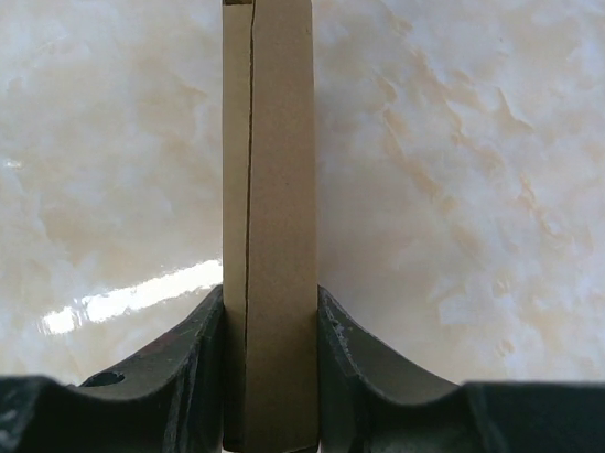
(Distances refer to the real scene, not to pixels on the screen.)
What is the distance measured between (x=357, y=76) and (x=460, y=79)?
0.052m

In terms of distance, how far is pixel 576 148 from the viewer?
0.731ft

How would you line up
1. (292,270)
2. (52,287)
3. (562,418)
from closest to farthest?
(562,418) → (292,270) → (52,287)

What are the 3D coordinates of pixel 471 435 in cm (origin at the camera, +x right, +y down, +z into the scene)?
(1.6, 2.0, 4.1)

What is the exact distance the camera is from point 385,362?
0.086 m

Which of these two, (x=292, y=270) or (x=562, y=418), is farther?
(x=292, y=270)

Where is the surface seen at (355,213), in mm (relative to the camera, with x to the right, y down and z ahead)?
(25, -6, 209)

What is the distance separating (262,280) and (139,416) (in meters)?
0.058

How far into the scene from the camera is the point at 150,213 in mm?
201

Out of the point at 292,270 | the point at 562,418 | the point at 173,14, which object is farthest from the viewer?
the point at 173,14

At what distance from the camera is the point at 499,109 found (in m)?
0.222

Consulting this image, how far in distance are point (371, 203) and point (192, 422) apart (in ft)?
0.476

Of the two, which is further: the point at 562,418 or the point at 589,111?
the point at 589,111

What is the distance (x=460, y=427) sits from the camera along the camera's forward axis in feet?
0.137

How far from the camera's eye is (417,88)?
0.220 meters

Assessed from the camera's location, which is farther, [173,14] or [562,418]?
[173,14]

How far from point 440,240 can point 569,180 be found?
74 mm

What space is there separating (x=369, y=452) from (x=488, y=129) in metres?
0.190

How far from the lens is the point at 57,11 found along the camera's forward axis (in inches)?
8.28

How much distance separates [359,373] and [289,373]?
0.121ft

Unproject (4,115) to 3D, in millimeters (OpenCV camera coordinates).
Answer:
(-143, -54, 202)

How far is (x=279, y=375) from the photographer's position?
10.9 cm

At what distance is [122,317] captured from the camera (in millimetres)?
194
